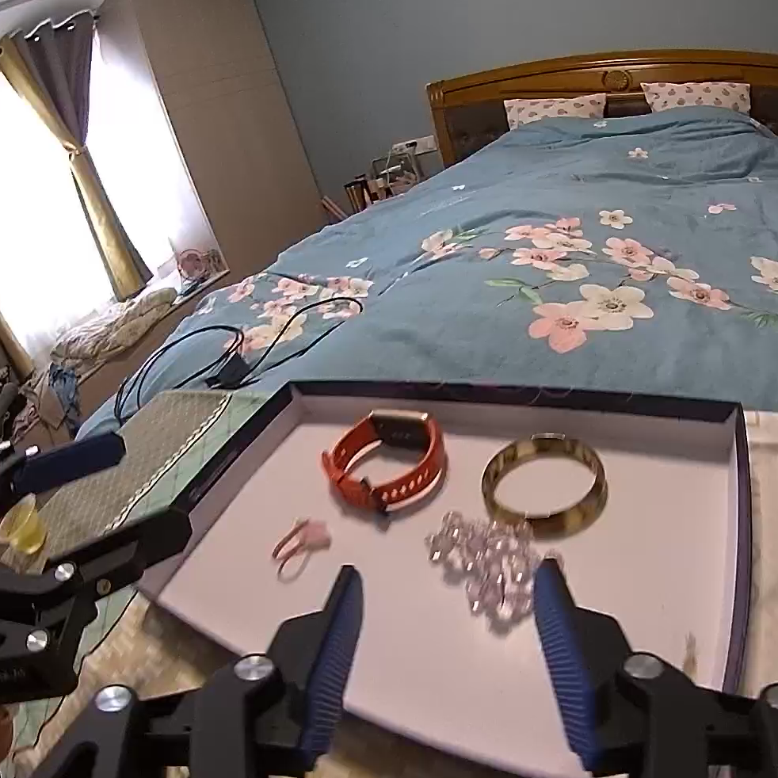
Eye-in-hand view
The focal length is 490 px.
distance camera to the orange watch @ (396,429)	28.4 centimetres
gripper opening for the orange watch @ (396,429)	6.6 centimetres
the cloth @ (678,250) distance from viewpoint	64.5 centimetres
